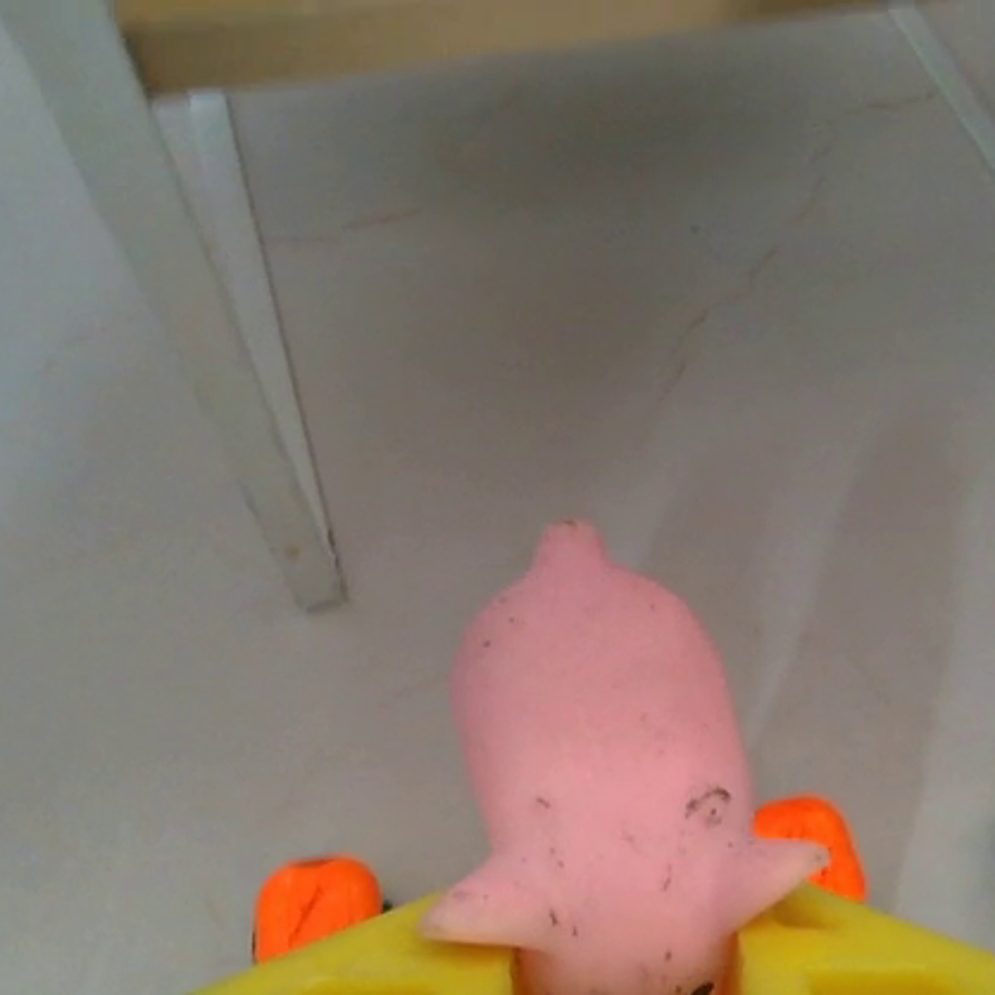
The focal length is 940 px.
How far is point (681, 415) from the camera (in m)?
0.294
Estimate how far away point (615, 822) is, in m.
0.074
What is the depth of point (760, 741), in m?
0.251
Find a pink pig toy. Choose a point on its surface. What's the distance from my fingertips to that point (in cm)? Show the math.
Where the fingertips would meet: at (628, 918), depth ≈ 9.4 cm
Pink pig toy: at (624, 874), depth ≈ 7.2 cm
Ahead = object depth − fingertip depth = 7.2 − 9.4 = -2.2 cm
Right of the fingertips ≈ -0.1 cm
Down from the fingertips ≈ -1.1 cm
Distance = √(ahead² + right² + down²) = √((-2.2)² + (-0.1)² + (-1.1)²) = 2.5 cm
